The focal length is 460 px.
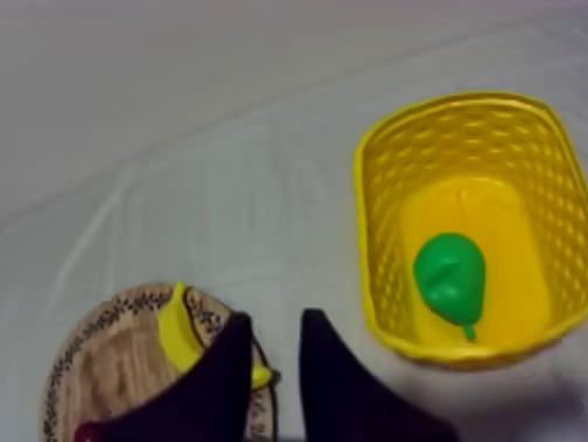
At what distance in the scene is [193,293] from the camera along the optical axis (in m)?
0.466

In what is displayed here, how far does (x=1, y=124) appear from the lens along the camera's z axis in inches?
21.36

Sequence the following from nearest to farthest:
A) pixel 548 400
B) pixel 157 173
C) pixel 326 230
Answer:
1. pixel 548 400
2. pixel 326 230
3. pixel 157 173

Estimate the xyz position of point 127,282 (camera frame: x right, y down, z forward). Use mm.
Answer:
(-201, 74, 523)

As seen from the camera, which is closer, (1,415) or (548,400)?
(548,400)

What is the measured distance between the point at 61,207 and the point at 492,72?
64.0 centimetres

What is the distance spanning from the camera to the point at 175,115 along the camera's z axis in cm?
59.5

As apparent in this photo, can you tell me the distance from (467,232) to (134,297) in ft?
1.201

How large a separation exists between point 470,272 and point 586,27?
0.434m

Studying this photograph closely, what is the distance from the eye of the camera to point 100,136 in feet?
1.967

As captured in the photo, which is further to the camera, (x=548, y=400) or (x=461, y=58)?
(x=461, y=58)

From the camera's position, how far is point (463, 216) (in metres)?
0.427

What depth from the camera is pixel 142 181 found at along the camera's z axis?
0.600 m

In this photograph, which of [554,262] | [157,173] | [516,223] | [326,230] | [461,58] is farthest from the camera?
[157,173]

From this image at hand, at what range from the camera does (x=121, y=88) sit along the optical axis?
1.794 ft

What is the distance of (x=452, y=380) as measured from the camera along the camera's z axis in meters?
0.356

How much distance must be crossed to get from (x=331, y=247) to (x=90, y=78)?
0.369m

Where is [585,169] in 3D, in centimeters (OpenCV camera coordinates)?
(30.5, -5.4, 40.7)

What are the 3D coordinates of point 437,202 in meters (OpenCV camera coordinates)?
(0.143, -0.018, 0.441)

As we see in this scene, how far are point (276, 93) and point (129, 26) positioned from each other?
21.2 cm

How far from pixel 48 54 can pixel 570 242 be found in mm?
599

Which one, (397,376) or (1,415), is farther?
(1,415)

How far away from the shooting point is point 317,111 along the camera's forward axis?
1.843ft
